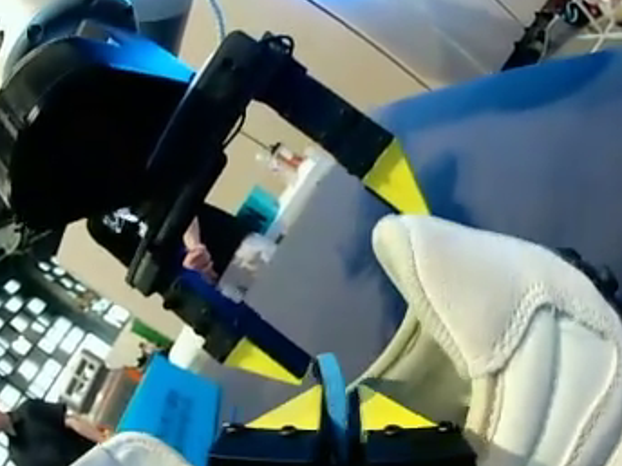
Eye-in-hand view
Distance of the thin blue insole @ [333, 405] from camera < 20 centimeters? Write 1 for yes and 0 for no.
1
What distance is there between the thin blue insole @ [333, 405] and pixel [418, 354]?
4.3 centimeters
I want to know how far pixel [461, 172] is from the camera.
33.7 centimeters
